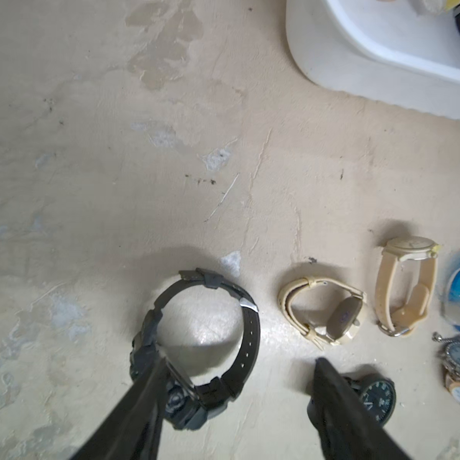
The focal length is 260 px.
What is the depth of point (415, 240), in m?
0.198
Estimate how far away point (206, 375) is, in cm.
18.1
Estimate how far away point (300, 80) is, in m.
0.189
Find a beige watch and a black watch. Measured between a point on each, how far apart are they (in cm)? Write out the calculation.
Beige watch: pixel (408, 248), depth: about 18.8 cm
Black watch: pixel (198, 403), depth: about 13.5 cm
Gap across the image: about 16.1 cm
Depth gap = 18.8 - 13.5 = 5.3 cm
Total distance = sqrt(gap across the image^2 + depth gap^2) = sqrt(16.1^2 + 5.3^2) = 16.9 cm
